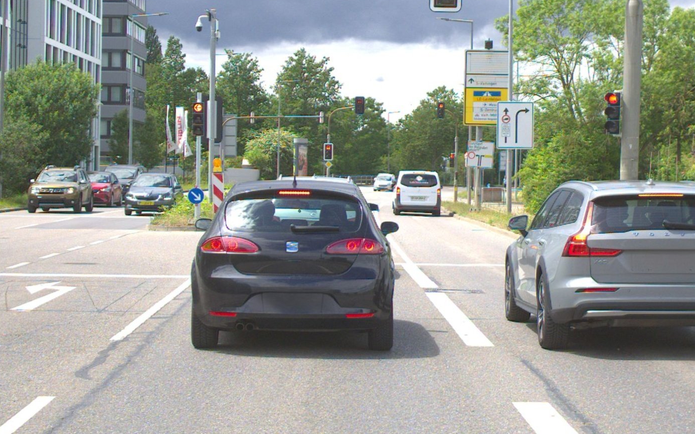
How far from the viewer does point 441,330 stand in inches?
672

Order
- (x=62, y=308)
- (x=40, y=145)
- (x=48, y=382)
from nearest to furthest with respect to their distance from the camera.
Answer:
(x=48, y=382) → (x=62, y=308) → (x=40, y=145)

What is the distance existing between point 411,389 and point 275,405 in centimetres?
136

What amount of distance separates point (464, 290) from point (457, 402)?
11.1 metres

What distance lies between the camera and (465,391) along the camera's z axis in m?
12.3

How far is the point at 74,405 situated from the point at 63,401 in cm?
10

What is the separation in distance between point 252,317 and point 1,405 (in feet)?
10.1

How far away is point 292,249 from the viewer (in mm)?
13952

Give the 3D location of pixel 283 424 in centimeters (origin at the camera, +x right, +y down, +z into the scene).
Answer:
(-40, 126, 1055)

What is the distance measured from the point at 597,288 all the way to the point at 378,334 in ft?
6.05

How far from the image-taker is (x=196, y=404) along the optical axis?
1137cm

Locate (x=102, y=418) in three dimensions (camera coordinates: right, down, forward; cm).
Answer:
(-152, 124, 1066)

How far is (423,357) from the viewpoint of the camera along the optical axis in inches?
572

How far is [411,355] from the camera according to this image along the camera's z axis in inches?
578

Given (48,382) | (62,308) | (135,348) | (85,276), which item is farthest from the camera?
(85,276)

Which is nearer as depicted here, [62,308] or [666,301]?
[666,301]

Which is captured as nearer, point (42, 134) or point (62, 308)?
point (62, 308)

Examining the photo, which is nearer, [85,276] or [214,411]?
[214,411]

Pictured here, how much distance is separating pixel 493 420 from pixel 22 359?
15.3ft

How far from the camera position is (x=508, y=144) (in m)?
64.7

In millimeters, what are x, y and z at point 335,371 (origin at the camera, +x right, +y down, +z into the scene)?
(-91, 1202, 13428)

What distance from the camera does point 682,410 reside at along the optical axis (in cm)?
1132

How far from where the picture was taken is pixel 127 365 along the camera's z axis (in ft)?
44.9
